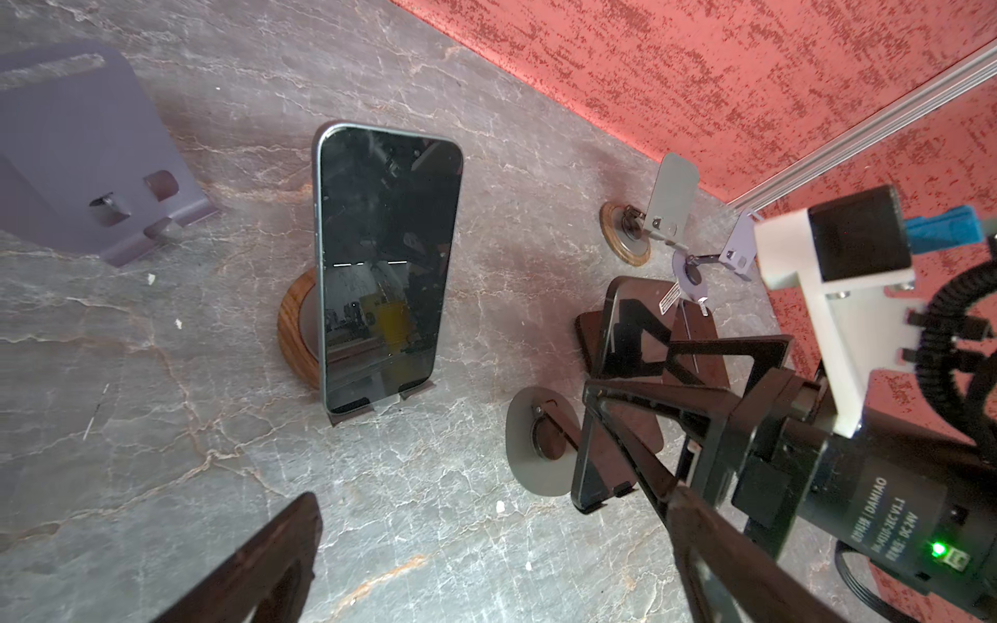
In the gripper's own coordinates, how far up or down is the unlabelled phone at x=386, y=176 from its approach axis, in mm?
Up 67mm
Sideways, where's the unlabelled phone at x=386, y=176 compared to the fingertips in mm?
Left 47mm
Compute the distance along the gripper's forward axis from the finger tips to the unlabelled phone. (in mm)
Approx. 104mm
